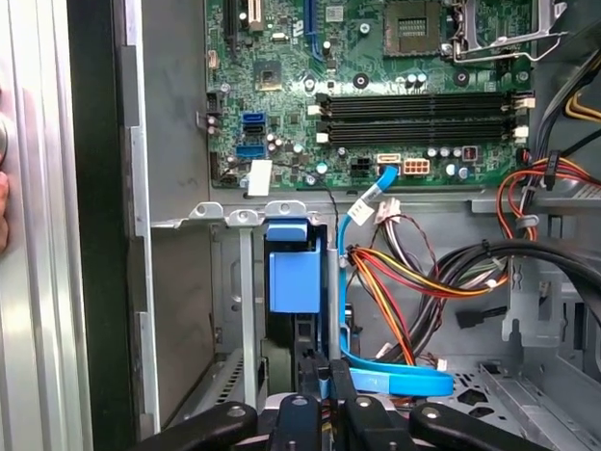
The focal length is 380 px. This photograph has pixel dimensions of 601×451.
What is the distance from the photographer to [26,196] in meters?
0.337

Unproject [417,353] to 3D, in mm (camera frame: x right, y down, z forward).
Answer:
(75, 82, 242)

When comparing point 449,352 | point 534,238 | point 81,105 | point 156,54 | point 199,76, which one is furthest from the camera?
point 449,352

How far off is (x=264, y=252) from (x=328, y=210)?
142mm

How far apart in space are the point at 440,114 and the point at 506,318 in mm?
150

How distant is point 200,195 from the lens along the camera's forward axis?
290 mm

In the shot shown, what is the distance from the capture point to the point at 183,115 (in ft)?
0.846

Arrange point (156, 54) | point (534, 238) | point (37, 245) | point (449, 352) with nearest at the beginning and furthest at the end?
1. point (156, 54)
2. point (534, 238)
3. point (449, 352)
4. point (37, 245)

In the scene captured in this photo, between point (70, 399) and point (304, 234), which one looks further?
point (70, 399)

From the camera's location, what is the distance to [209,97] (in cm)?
29.2

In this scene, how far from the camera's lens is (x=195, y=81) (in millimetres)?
277

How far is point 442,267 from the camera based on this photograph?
0.264 metres

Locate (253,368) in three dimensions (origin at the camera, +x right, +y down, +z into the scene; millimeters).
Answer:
(-21, 64, 169)

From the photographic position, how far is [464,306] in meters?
0.308

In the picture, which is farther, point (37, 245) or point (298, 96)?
point (37, 245)

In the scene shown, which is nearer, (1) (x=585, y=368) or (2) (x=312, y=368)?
(2) (x=312, y=368)

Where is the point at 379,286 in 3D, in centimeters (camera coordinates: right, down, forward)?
(5.1, 3.9, 24.5)

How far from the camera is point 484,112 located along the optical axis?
0.277 meters

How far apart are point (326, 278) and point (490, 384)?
187 mm

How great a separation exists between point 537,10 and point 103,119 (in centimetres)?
28.3

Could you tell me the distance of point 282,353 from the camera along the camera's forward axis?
0.551 feet

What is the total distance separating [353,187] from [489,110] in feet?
0.368

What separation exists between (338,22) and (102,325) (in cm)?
26.0
